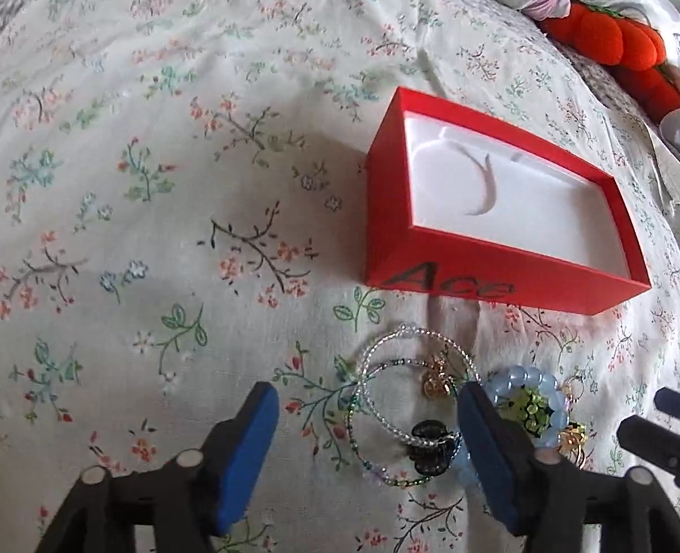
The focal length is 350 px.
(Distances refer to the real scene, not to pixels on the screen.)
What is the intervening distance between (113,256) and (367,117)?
6.79 inches

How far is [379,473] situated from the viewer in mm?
135

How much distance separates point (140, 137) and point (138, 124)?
0.013m

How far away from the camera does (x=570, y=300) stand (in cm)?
17.9

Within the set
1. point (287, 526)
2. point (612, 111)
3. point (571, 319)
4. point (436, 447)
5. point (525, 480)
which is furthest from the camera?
point (612, 111)

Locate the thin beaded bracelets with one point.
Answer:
[415, 393]

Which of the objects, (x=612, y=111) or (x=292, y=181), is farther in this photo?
(x=612, y=111)

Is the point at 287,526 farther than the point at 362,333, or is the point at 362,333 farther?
the point at 362,333

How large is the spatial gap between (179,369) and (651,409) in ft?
1.154

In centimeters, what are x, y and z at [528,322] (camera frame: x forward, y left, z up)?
(18.5, -11.1, -2.6)

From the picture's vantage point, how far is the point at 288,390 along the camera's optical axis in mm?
142

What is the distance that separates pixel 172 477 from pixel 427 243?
0.117 m

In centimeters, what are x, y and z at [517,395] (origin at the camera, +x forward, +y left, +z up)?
(16.4, -9.6, -6.3)

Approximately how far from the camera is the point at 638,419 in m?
0.113

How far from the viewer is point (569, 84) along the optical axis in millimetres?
356

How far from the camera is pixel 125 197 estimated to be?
0.152 metres

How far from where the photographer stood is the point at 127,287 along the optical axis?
13.4 centimetres

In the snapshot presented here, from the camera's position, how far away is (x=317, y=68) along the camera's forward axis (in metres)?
0.243

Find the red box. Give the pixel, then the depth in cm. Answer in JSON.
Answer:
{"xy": [494, 279], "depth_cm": 16.0}
